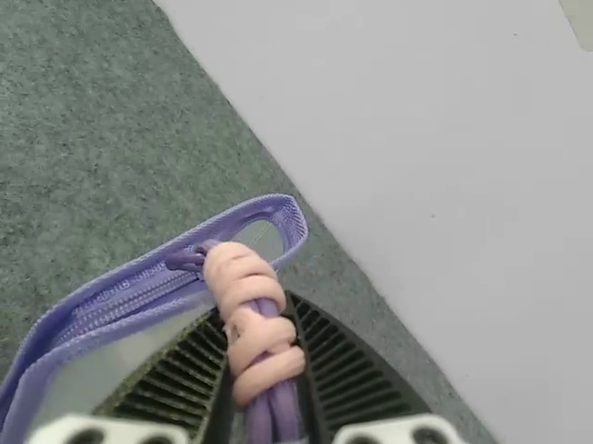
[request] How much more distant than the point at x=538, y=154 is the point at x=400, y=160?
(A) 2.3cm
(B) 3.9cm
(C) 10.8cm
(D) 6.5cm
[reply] D
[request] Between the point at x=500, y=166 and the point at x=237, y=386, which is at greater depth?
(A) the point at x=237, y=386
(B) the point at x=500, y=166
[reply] B
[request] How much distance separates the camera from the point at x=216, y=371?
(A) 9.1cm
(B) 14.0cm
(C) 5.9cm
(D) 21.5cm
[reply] A
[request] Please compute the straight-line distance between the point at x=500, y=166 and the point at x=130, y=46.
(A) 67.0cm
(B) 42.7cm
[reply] B
